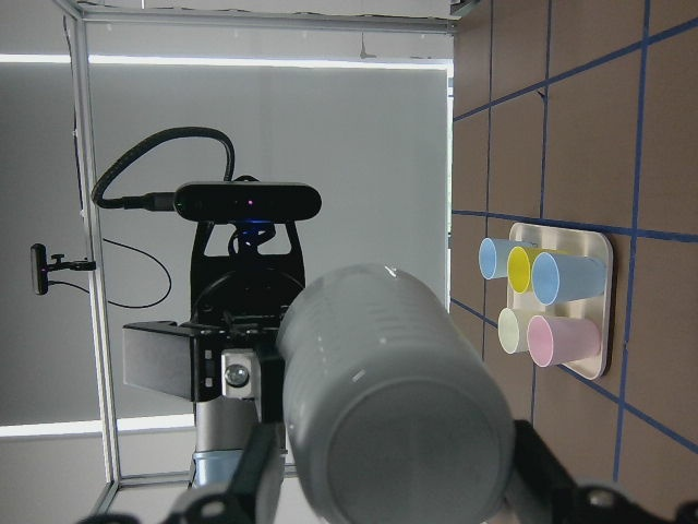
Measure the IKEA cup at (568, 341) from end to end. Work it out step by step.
Physical size ≈ 10.1 cm
Opposite edges: (528, 341), (600, 341)
Size in the image = 600 − 528 = 72 px
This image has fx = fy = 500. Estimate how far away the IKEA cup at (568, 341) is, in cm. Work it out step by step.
Depth = focal length × physical size / size in the image = 500 × 10.1 / 72 = 70.1 cm
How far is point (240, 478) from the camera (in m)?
0.121
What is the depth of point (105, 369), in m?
1.209
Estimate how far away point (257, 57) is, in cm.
136.7
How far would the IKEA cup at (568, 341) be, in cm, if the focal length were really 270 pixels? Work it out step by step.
Depth = focal length × physical size / size in the image = 270 × 10.1 / 72 = 37.9 cm
